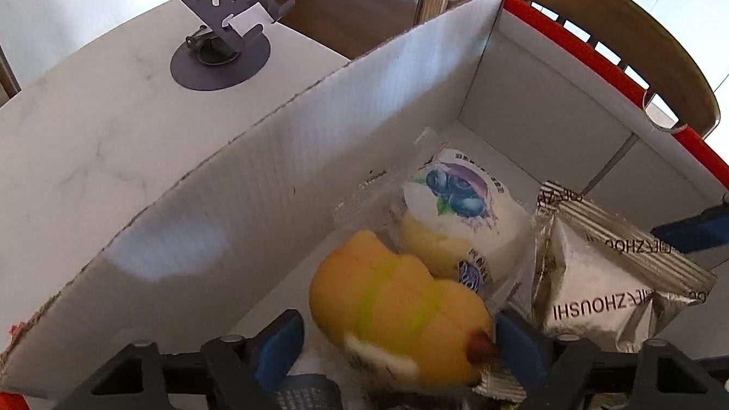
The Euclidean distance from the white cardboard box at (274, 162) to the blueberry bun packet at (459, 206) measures 3 inches.
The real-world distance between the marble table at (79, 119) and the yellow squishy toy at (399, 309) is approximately 11 inches.
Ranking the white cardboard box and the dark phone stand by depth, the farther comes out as the dark phone stand.
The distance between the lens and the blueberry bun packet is 7 inches.
